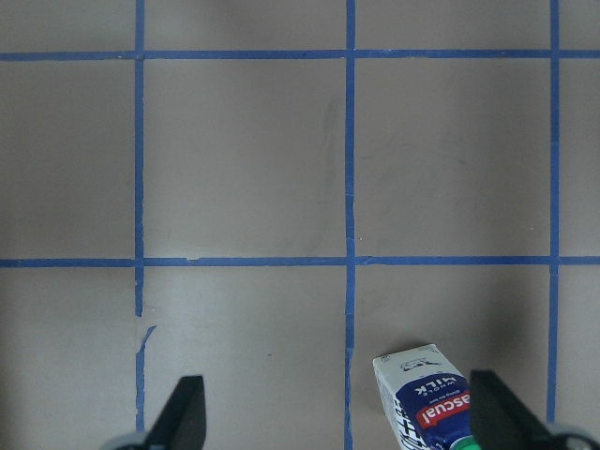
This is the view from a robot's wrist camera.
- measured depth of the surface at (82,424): 51.1 cm
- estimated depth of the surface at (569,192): 50.5 cm
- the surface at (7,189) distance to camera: 50.1 cm
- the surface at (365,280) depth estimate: 50.8 cm
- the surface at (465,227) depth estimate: 50.6 cm
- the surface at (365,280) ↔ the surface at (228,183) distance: 19.5 cm
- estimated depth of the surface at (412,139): 50.3 cm
